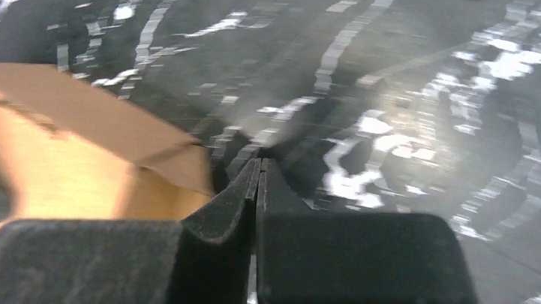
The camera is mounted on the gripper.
<question>On which side, left or right, of the fingers is the cardboard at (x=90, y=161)?</question>
<answer>left</answer>
<question>Where along the depth axis is the cardboard, counting from the camera (cm)?</question>
<answer>11.1 cm</answer>
